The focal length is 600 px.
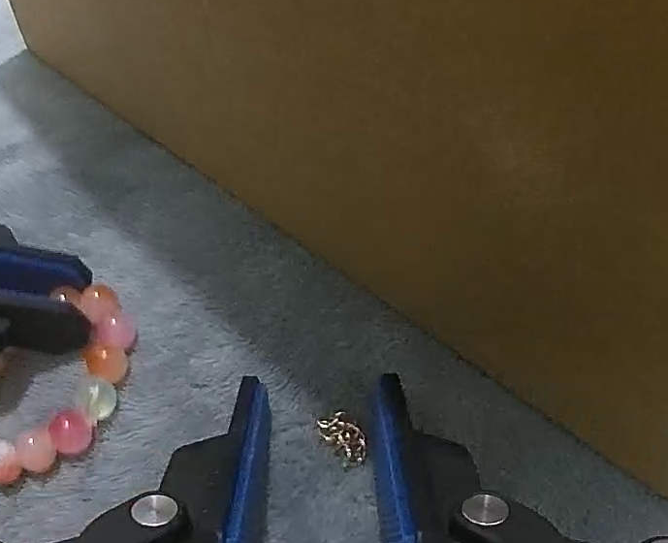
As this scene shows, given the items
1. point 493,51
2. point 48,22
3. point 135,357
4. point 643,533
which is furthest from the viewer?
point 48,22

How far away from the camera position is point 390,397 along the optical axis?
4.35 inches

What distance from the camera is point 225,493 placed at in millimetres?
84

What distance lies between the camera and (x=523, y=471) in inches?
4.37

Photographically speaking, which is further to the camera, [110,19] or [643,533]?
[110,19]

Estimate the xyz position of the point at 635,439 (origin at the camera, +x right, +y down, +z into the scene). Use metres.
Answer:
(0.056, 0.031, 0.098)

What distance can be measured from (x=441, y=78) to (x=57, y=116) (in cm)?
16.6

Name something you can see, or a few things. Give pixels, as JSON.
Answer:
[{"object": "small gold chain", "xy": [342, 438]}]

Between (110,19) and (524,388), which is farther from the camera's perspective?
(110,19)

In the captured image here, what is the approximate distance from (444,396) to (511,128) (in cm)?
6.6

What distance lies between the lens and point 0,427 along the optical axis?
121 millimetres

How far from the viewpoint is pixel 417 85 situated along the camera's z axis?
8.1cm

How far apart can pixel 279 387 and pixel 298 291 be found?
0.026 metres

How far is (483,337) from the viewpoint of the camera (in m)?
0.115

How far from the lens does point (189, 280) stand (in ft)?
0.475

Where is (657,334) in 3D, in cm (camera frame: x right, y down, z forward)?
(4.7, 0.9, 7.8)

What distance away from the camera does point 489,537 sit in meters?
0.073
